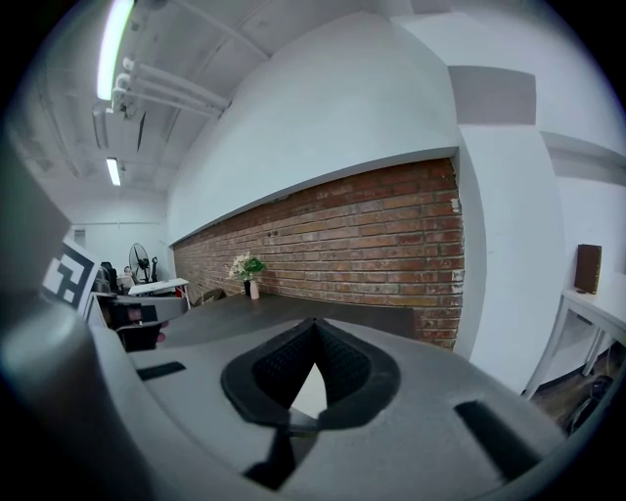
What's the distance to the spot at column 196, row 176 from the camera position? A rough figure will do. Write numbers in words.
One hundred sixty-four centimetres

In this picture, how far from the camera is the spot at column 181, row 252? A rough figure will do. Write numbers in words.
Two hundred seventy-four centimetres

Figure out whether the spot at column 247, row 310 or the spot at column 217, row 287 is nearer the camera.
The spot at column 247, row 310

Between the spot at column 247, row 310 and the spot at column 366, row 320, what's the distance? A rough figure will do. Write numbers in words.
Sixty-four centimetres

